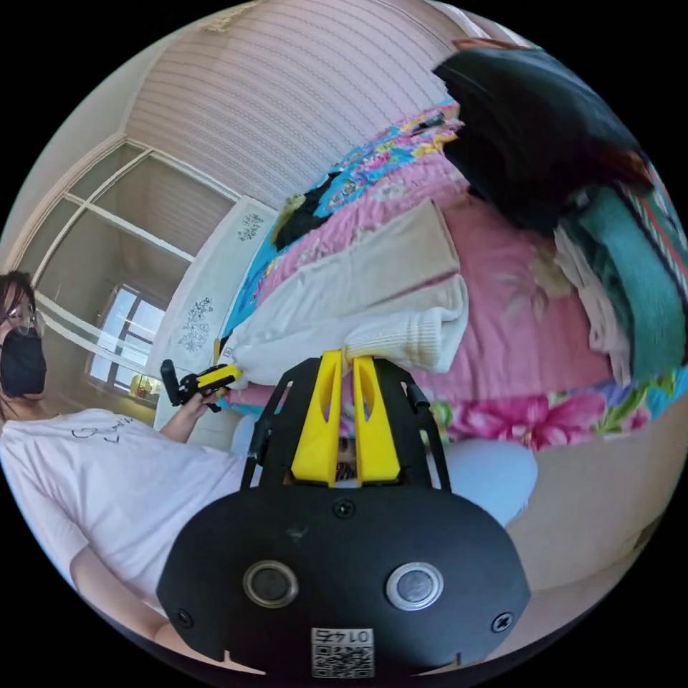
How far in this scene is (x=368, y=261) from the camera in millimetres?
504

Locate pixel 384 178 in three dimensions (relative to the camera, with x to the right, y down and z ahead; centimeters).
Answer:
(17.4, -70.8, 64.0)

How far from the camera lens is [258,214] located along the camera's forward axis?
173.4cm

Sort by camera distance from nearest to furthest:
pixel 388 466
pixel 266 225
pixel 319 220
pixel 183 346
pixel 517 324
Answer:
pixel 388 466 < pixel 517 324 < pixel 319 220 < pixel 183 346 < pixel 266 225

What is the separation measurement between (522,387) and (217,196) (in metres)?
2.815

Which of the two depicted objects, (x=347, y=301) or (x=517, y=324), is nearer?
(x=517, y=324)

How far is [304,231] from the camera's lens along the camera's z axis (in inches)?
39.62

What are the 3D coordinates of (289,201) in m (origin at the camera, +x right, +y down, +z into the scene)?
(-0.403, -1.161, 1.287)

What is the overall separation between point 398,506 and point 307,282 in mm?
738

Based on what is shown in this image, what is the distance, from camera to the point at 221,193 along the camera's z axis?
1597 mm

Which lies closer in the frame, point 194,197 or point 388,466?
point 388,466

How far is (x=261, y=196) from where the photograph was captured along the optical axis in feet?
5.655

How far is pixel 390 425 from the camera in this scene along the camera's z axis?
7.4 cm

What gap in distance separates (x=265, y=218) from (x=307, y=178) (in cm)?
60.2

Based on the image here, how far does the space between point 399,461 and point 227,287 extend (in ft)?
5.897

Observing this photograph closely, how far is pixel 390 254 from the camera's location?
0.446 m

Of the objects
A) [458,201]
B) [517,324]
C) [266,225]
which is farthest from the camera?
[266,225]

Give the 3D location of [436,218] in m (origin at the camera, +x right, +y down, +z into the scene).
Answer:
(0.208, -0.290, 0.361)

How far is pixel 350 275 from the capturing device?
542 millimetres

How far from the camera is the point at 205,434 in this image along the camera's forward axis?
133.8cm

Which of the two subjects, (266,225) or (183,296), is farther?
(266,225)

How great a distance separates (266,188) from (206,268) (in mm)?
1110

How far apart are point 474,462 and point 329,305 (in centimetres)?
48.9
